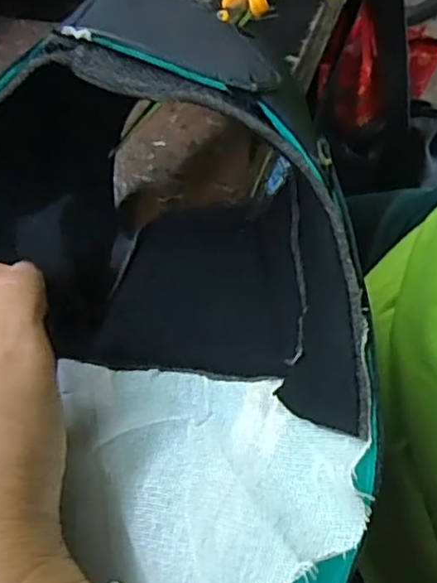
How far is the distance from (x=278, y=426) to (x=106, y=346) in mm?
80

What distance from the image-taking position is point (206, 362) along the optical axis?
23.7cm

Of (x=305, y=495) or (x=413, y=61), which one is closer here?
(x=305, y=495)

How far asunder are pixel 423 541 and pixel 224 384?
0.423ft

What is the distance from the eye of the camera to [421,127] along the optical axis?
0.812 metres

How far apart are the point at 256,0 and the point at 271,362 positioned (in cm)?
17.9

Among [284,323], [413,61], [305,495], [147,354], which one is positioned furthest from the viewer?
[413,61]

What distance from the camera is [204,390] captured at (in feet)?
0.770

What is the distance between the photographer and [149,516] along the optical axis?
0.197 m

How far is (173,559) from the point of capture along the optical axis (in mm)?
187

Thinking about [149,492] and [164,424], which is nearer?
[149,492]

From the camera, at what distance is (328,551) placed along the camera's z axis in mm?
168

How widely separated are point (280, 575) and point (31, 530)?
70mm

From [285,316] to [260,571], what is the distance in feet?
0.297

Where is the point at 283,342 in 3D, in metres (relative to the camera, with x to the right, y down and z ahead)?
(0.023, 0.019, 0.220)

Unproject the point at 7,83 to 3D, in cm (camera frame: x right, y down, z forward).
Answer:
(-7.6, -7.5, 21.9)

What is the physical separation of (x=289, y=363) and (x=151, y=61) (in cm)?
10.8

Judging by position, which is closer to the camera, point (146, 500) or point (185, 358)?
point (146, 500)

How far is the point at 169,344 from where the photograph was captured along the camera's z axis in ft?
0.800

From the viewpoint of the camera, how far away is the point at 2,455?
0.165m

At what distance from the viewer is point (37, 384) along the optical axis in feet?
0.590

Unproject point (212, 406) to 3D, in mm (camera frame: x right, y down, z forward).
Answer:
(-3, 44, 230)

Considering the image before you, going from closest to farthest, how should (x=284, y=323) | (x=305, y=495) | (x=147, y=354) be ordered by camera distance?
(x=305, y=495), (x=284, y=323), (x=147, y=354)
